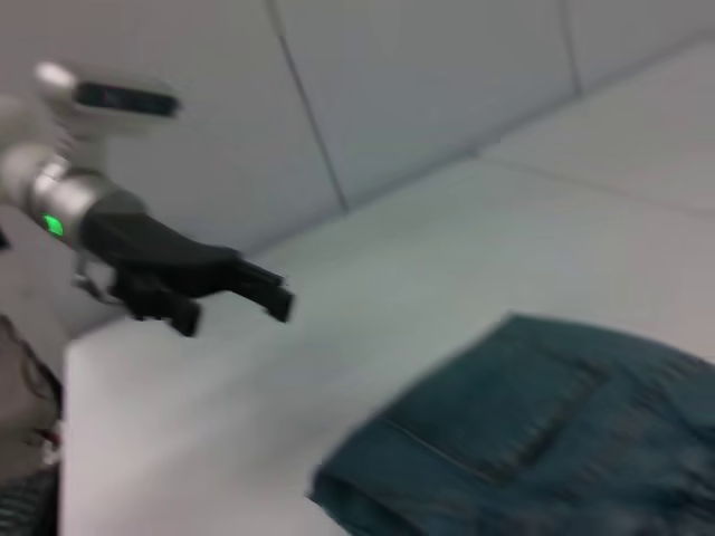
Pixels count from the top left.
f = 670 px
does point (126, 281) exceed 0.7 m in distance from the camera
no
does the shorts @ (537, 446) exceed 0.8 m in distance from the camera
no
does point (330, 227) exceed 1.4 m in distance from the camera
no
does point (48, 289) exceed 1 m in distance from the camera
no
